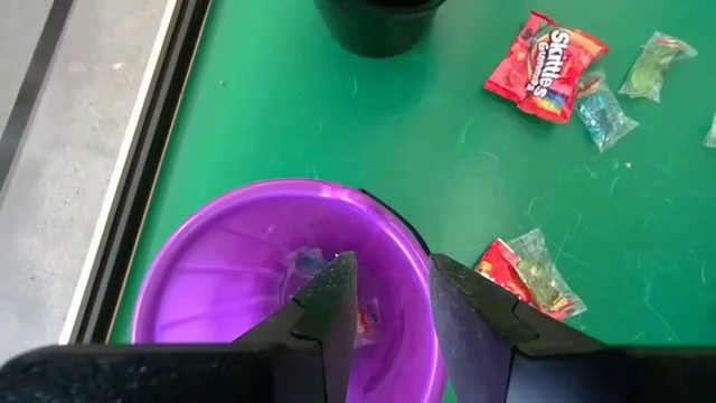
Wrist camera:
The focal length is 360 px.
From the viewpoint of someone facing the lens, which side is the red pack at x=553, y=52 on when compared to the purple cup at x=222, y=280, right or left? left
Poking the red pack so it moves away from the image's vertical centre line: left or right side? left
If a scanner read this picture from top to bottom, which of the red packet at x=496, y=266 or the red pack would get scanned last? the red packet
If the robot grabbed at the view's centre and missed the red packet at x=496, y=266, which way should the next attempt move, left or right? right
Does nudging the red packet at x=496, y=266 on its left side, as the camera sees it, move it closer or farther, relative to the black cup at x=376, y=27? farther
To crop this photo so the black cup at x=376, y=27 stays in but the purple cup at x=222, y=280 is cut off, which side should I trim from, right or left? left
